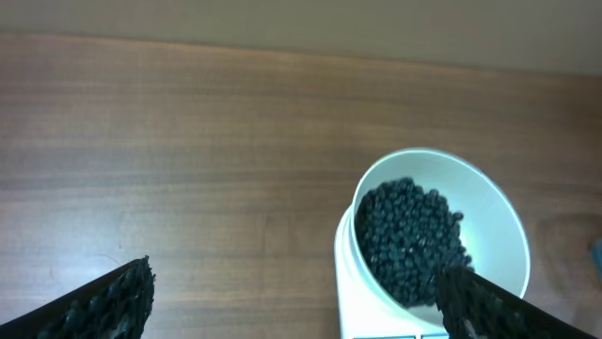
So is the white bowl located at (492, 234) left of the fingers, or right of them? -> It's right for the white bowl located at (492, 234).
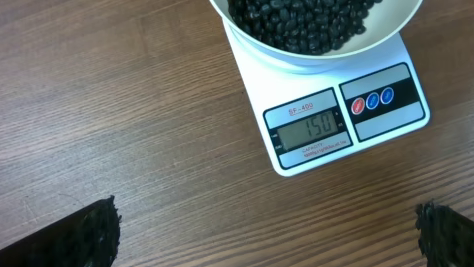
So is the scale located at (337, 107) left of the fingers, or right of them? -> It's right for the scale located at (337, 107).
